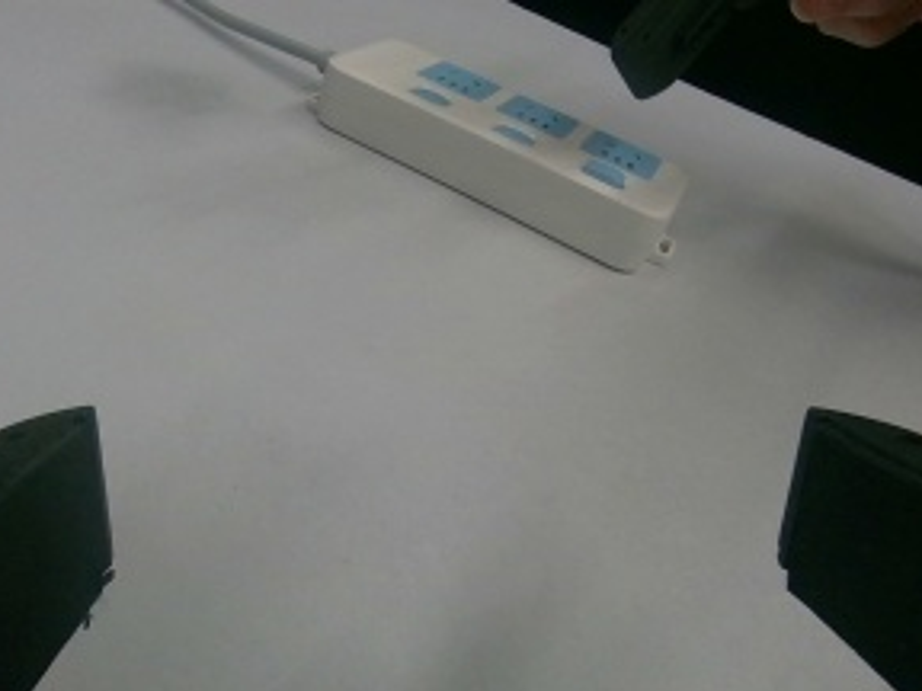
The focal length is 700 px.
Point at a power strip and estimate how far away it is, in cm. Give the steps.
Pixel: (542, 167)
Opposite edges: (328, 61), (664, 226)
Size in the image = sqrt((664 - 328)**2 + (226 - 61)**2) = 374 px
True size ~ 16.4 cm
Distance from the camera = focal length * true size / size in the image = 700 * 16.4 / 374 = 30.7 cm
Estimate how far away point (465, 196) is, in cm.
31.1
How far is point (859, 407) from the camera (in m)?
0.266
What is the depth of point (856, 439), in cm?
7.6
